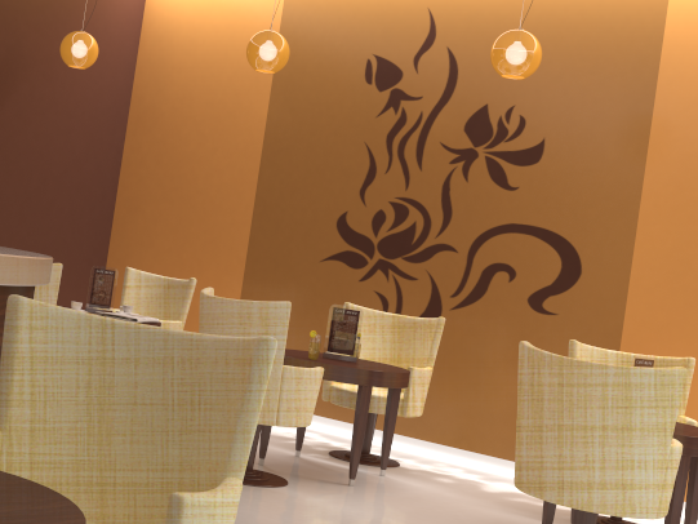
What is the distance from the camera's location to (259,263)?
9261mm

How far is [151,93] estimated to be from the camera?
10005 millimetres

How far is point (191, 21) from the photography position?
388 inches

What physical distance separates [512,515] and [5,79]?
5111mm

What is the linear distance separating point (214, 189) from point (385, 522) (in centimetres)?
440

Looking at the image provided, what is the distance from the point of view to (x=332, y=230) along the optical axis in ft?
29.3

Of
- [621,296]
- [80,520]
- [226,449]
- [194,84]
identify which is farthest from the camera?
[194,84]

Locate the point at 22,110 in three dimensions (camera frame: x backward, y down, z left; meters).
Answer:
(-8.99, -1.22, 2.62)

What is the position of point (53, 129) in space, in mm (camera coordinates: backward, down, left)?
(-9330, -1102, 2458)

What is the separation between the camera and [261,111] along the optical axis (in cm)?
938

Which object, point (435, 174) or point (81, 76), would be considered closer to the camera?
point (435, 174)

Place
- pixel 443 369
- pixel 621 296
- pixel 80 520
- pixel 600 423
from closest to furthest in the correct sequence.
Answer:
pixel 80 520, pixel 600 423, pixel 621 296, pixel 443 369

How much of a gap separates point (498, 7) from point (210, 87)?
2.61 m

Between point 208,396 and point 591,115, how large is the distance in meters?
5.63

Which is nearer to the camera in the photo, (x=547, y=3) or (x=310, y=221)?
(x=547, y=3)

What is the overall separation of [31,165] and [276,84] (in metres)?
2.12

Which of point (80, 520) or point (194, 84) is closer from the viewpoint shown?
point (80, 520)

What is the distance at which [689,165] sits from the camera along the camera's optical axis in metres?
7.63

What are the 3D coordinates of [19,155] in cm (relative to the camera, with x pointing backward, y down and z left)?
(-903, -86, 266)

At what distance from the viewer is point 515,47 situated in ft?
22.1

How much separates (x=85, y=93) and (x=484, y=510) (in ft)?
16.8

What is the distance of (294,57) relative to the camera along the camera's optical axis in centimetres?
926

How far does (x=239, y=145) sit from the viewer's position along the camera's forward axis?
9.47 meters
